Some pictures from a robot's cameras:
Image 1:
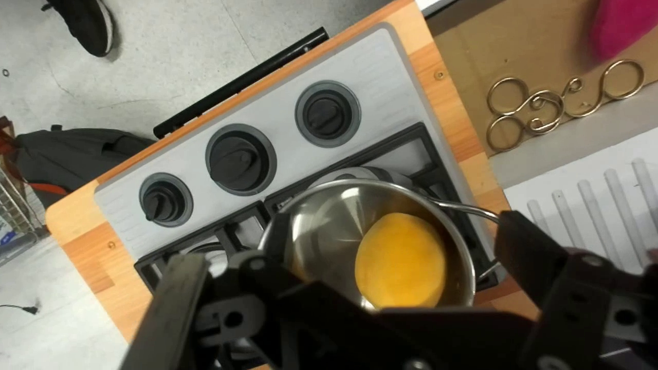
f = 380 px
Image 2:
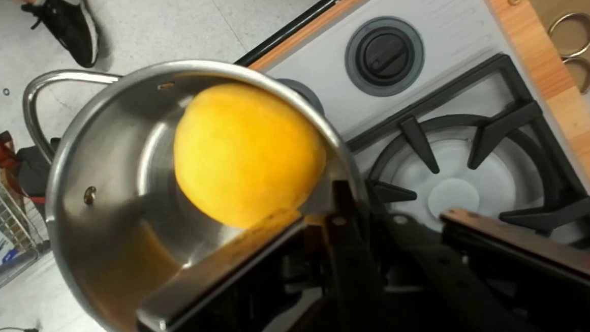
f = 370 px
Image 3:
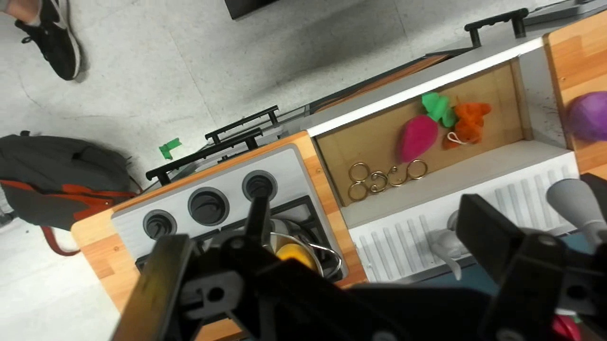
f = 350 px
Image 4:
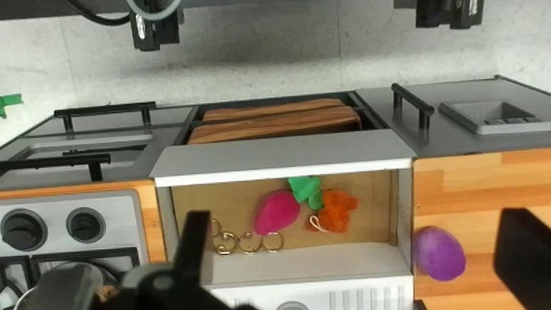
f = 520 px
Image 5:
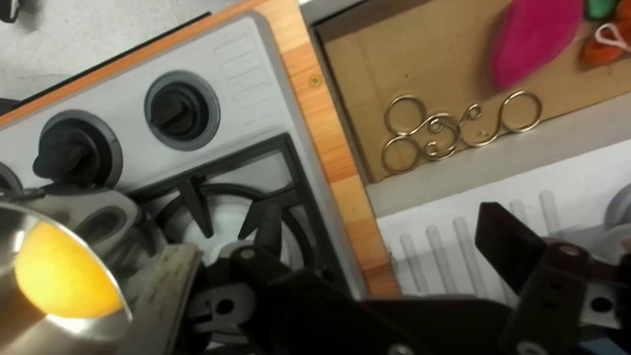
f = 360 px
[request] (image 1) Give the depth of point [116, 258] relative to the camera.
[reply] 37 cm.
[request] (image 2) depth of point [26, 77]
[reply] I'd say 92 cm.
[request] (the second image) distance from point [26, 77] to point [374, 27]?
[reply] My estimate is 100 cm.
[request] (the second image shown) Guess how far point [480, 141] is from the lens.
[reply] It's roughly 22 cm from the lens.
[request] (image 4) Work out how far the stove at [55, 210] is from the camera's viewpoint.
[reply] Looks like 65 cm.
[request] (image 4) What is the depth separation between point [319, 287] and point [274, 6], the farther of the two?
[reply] Roughly 43 cm.
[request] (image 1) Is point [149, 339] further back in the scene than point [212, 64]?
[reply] no
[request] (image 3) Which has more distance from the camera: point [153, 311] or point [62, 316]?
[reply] Point [62, 316] is the more distant one.
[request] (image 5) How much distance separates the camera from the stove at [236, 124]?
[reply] About 23 cm from the camera.
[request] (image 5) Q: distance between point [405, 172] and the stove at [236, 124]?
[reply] It comes to 17 cm.
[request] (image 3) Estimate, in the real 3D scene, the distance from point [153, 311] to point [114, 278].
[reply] About 55 cm apart.
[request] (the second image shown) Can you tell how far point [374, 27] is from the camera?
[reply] Roughly 24 cm.
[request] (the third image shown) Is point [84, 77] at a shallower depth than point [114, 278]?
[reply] no
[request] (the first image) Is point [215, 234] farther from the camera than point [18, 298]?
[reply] no
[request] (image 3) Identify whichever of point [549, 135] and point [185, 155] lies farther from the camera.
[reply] That would be point [185, 155].
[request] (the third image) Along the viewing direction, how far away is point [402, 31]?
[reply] It's 95 cm away.
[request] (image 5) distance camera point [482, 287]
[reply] I'd estimate 25 cm.
